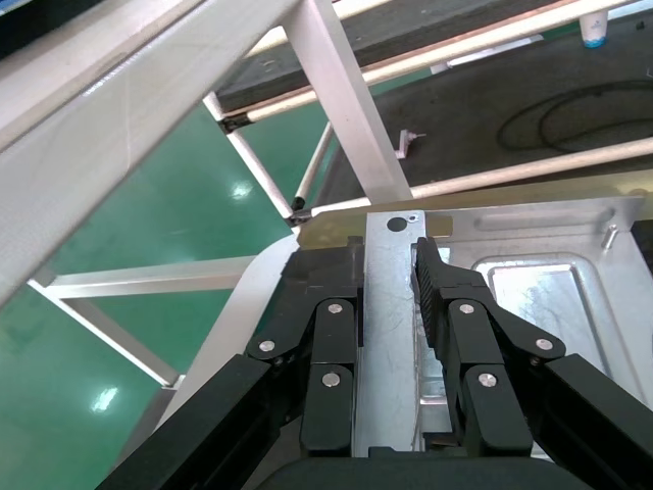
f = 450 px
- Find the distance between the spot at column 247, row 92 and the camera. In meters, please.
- Approximately 0.761 meters.
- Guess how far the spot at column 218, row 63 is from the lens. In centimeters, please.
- Depth: 21.0 centimeters.
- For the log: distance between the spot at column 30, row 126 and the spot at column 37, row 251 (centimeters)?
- It's about 3.6 centimeters.
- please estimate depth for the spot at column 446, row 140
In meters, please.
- Roughly 1.051 meters.
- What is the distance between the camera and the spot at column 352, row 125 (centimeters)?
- It's about 34.0 centimeters away.
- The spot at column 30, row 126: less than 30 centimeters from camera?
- yep
